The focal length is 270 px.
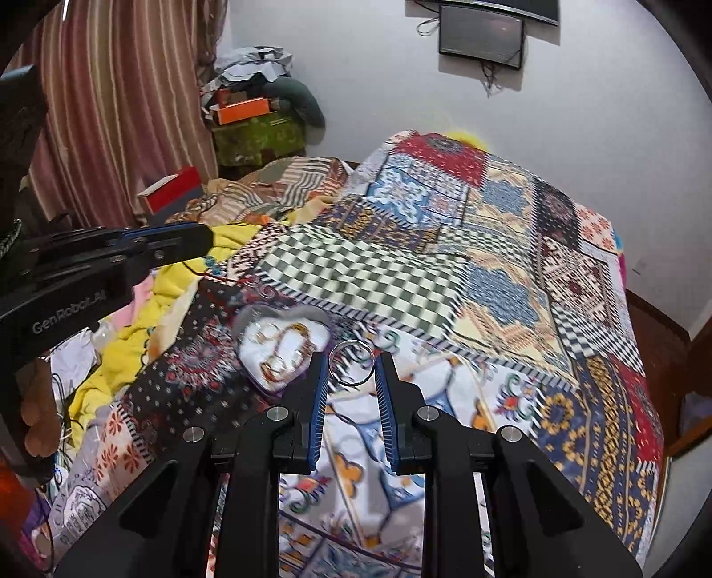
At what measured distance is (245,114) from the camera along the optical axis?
1166 mm

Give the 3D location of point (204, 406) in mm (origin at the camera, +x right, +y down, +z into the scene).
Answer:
(-134, 105, 218)

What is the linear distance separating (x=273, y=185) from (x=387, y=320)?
2.911ft

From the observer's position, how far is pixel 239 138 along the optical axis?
130.1 cm

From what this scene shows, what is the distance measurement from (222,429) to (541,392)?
30.1cm

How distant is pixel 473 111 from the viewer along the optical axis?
1030 mm

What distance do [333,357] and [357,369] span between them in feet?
0.09

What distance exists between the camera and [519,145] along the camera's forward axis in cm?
101.7

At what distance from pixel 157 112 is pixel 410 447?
75.67 inches

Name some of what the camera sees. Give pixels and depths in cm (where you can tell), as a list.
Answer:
- thin silver bangle (350,361)
- heart-shaped white tray (249,351): 24.4 cm

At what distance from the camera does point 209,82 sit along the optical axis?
129.3 cm

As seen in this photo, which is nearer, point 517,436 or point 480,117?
point 517,436

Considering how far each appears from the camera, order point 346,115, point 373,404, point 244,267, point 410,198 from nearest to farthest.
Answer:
point 373,404 < point 244,267 < point 410,198 < point 346,115

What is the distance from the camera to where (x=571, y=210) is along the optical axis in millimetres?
515

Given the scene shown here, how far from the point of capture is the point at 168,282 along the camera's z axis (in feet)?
1.42

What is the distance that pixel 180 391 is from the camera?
23.4 cm

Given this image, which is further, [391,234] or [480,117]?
[480,117]

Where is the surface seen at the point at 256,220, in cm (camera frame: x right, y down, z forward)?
(-26.3, -21.2, 74.8)
